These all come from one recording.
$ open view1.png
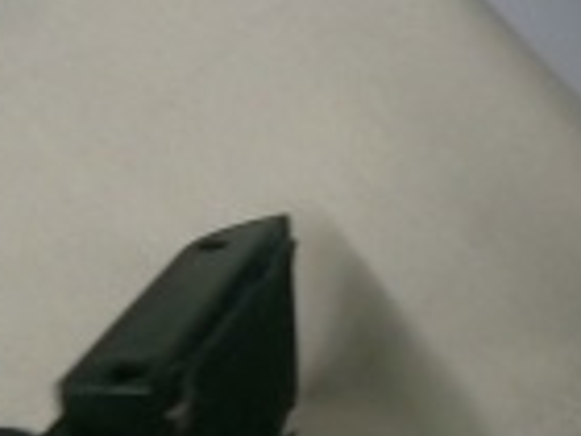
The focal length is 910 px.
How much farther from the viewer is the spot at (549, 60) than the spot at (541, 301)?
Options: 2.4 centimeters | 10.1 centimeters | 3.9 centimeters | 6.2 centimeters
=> 2.4 centimeters
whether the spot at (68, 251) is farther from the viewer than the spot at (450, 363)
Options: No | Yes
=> Yes
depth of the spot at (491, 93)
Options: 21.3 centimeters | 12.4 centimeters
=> 12.4 centimeters
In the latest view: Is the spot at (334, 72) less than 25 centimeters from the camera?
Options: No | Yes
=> Yes
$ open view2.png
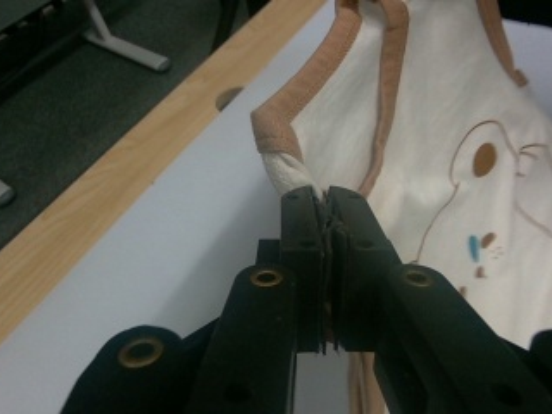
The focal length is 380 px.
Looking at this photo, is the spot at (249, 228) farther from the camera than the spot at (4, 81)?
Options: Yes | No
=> No
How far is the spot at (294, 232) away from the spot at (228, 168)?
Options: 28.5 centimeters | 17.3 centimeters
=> 28.5 centimeters
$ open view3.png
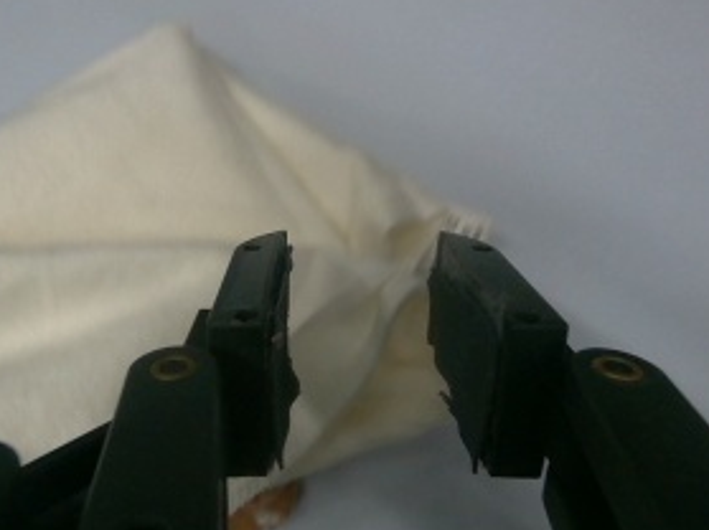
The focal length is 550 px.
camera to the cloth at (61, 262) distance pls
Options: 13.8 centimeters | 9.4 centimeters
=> 13.8 centimeters
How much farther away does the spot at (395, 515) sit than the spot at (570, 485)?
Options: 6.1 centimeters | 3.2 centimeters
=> 6.1 centimeters
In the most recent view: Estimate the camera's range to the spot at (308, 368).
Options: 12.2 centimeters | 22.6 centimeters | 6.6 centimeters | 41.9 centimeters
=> 12.2 centimeters
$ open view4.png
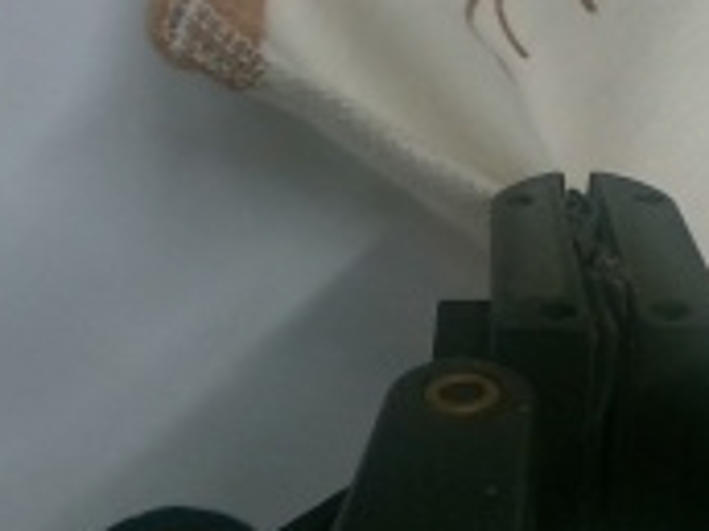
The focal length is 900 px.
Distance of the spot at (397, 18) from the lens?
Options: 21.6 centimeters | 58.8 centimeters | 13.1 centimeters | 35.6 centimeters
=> 13.1 centimeters
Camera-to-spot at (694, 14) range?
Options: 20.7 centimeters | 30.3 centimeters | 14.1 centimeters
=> 14.1 centimeters
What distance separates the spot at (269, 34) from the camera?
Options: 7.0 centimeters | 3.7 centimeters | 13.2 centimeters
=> 13.2 centimeters
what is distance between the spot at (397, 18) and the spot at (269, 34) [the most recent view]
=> 1.9 centimeters
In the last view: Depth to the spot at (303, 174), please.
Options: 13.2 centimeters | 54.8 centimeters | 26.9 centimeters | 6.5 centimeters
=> 13.2 centimeters
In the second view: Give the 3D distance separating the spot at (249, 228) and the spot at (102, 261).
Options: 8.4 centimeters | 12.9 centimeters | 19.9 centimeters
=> 12.9 centimeters
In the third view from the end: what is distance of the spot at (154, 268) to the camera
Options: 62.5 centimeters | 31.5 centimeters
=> 31.5 centimeters
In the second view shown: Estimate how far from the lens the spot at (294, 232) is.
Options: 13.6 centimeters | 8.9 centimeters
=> 8.9 centimeters
